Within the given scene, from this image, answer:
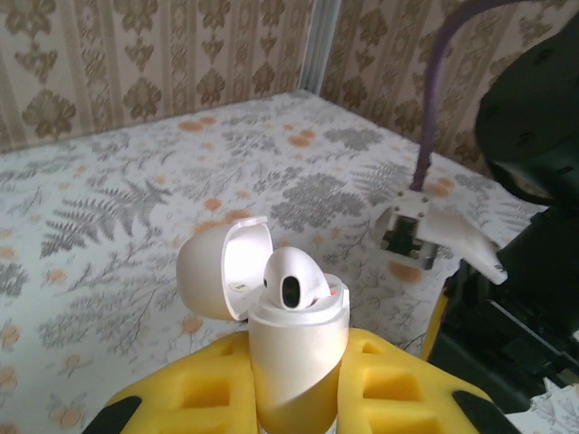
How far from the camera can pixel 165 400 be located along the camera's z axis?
0.061 metres

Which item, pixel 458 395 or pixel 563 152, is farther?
pixel 563 152

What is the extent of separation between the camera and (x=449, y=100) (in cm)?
70.5

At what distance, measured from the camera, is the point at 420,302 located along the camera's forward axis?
0.382 metres

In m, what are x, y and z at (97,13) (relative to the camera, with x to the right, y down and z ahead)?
(-0.259, -0.274, 0.489)

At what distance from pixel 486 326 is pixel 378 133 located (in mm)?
571

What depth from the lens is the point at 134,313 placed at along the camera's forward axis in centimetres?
31.2

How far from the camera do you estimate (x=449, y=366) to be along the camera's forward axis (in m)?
0.209

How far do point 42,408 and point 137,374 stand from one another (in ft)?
0.199

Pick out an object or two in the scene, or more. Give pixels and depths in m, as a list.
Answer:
- case [300, 345]: 0.068 m

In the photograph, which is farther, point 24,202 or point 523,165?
point 24,202

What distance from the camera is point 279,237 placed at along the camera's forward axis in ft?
1.395

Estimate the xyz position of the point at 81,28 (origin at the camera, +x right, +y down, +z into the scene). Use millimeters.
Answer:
(-277, -251, 483)

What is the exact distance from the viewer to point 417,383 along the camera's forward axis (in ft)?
0.212

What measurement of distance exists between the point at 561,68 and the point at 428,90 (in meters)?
0.056

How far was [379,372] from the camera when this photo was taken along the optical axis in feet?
0.228

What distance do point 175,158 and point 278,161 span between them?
0.152 m

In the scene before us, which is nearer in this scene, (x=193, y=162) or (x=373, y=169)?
(x=193, y=162)
